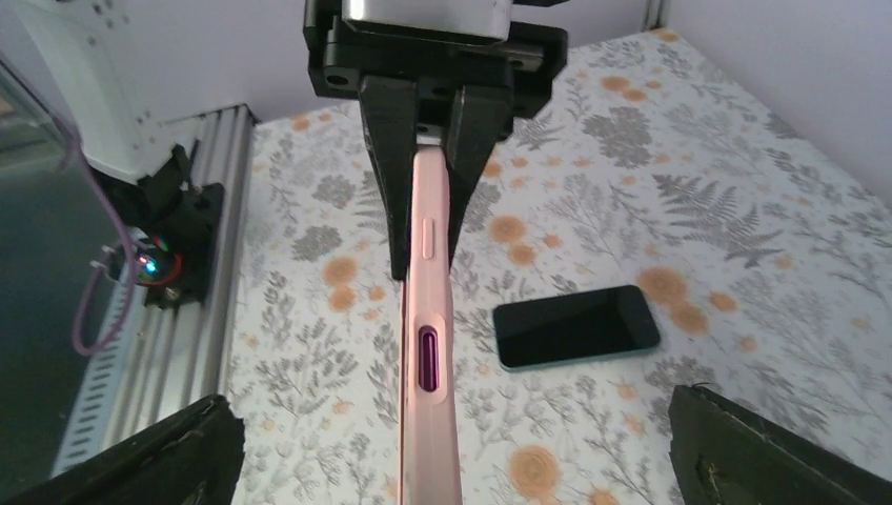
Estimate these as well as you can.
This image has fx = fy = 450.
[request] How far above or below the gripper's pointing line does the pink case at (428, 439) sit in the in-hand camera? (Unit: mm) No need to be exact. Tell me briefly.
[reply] Estimate: 15 millimeters down.
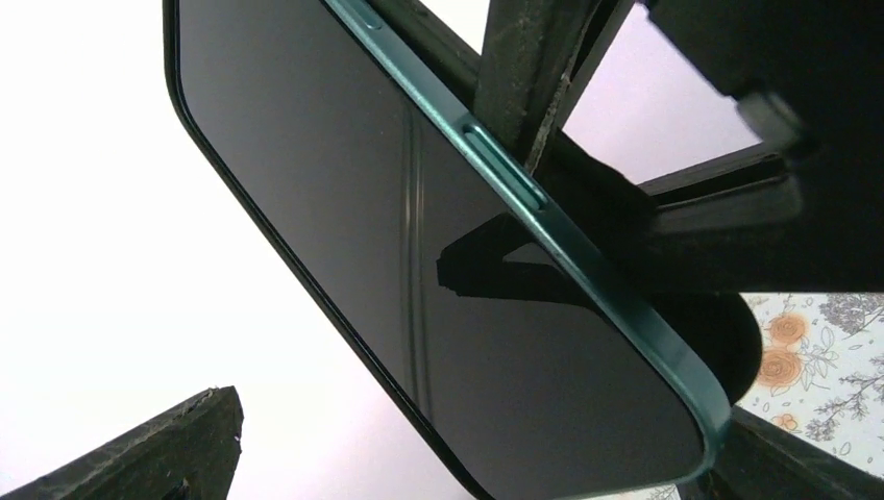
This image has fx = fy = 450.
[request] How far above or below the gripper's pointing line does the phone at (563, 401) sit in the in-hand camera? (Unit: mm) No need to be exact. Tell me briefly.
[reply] Estimate: 15 millimeters up.
